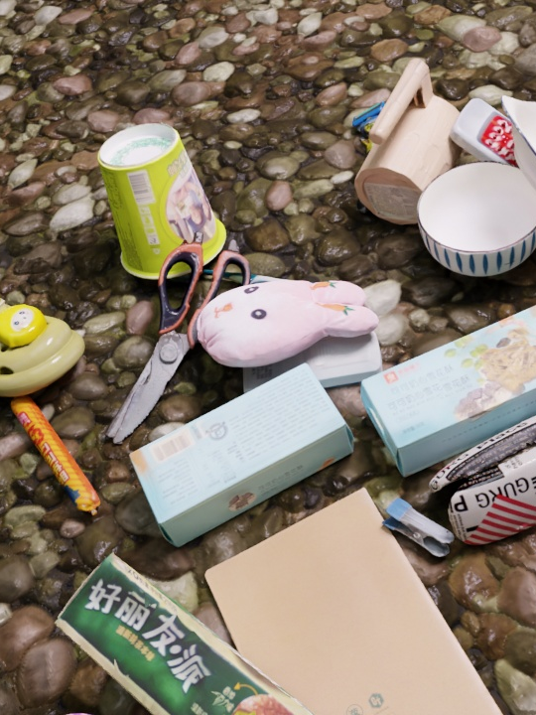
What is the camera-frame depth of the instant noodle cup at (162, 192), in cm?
89.8
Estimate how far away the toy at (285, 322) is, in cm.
81.5
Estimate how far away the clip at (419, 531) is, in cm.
70.8
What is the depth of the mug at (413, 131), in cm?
89.0
